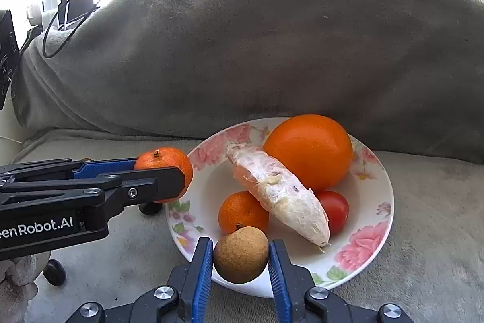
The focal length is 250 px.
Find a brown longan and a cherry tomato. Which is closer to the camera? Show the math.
Brown longan: at (241, 258), depth ≈ 10.7 cm
Cherry tomato: at (335, 210), depth ≈ 16.2 cm
Comparison: 10.7 < 16.2
Closer to the camera: brown longan
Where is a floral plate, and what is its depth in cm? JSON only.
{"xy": [369, 251], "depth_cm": 13.6}
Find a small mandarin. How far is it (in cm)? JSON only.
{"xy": [242, 210], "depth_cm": 16.9}
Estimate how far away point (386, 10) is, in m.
0.135
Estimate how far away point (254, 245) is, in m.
0.110
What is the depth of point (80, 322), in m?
0.057
